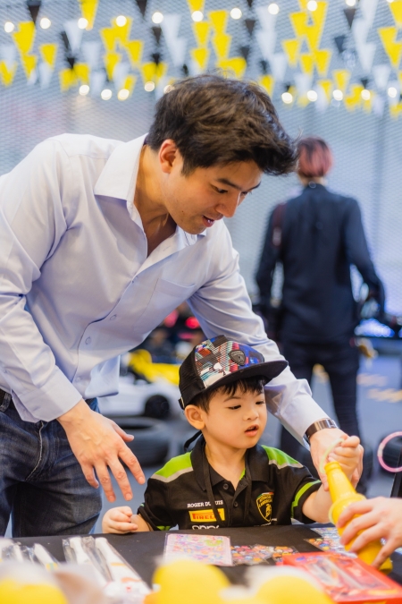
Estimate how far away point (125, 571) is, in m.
1.067
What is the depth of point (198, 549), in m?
1.256
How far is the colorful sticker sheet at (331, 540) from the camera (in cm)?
135.2
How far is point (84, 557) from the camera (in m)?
1.170
